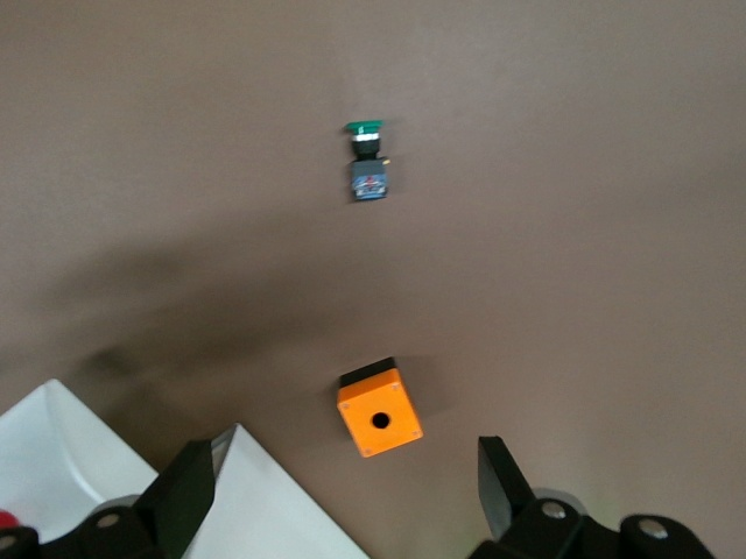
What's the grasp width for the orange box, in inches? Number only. 2.9
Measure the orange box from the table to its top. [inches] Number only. 2.4
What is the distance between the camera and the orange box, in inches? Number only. 19.5
